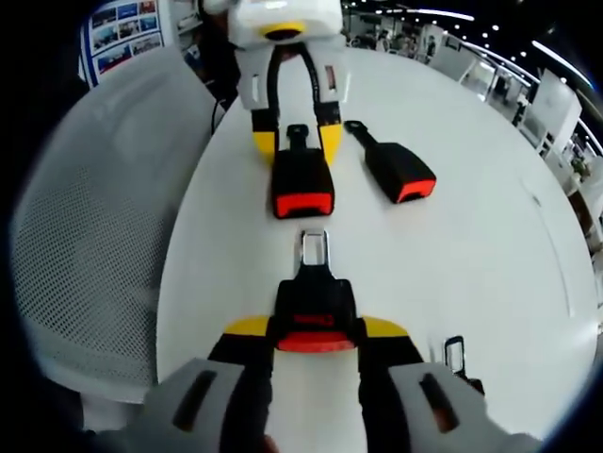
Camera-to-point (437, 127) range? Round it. It's 27cm away.
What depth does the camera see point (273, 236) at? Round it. The camera is 16cm from point (273, 236).
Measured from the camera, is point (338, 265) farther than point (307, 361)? Yep
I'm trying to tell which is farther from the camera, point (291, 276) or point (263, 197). Looks like point (263, 197).
